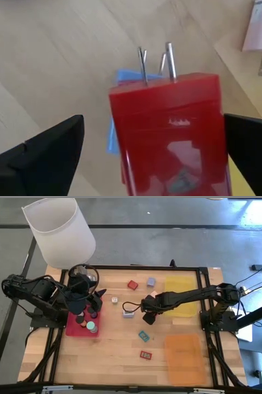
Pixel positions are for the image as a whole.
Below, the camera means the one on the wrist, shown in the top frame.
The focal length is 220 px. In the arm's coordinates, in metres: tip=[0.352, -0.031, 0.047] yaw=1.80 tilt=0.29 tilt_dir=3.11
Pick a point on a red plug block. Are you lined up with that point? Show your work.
Red plug block: at (169, 135)
Going straight down, the gripper lands at: (156, 124)
Error right in the image ≈ 0.002 m
Error up in the image ≈ 0.001 m
Image right, in the arm's axes = (cos(yaw), sin(yaw)) = (cos(1.80), sin(1.80)) = (-0.227, 0.974)
Image up, in the arm's axes = (-sin(yaw), cos(yaw)) = (-0.974, -0.227)
Move = error right × image right + error up × image up = 0.002 × (-0.227, 0.974) + 0.001 × (-0.974, -0.227) = (-0.001, 0.002) m
Target = tip + move = (0.352, -0.031) + (-0.001, 0.002) = (0.351, -0.029) m
Length of the move = √((-0.001)² + 0.002²) = 0.002 m
Lined up (within 0.02 m)? 0.002 < 0.02, so yes
